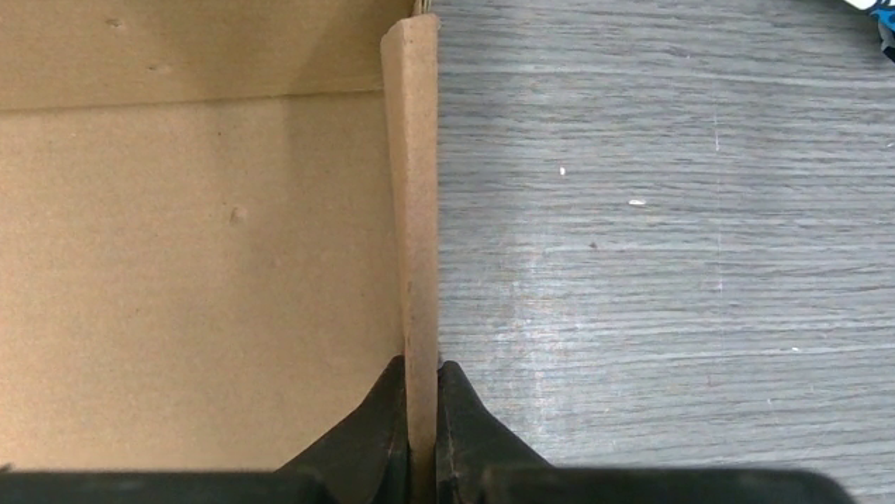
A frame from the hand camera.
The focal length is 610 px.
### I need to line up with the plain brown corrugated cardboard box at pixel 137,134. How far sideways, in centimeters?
From here, 6.3 centimeters left.

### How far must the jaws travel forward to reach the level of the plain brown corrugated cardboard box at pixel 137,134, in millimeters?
33 millimeters from the fingertips.

